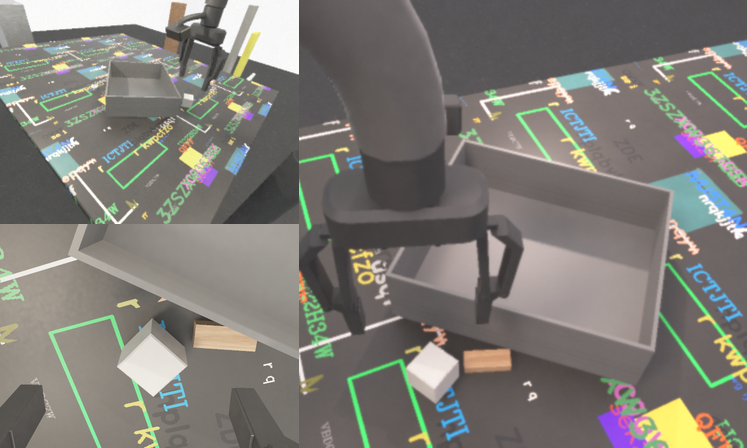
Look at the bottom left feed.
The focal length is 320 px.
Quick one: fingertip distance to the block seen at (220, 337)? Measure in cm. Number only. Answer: 9.8
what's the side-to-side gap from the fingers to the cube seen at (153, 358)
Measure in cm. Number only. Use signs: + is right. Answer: +0.7
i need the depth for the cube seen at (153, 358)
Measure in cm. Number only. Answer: 21.0
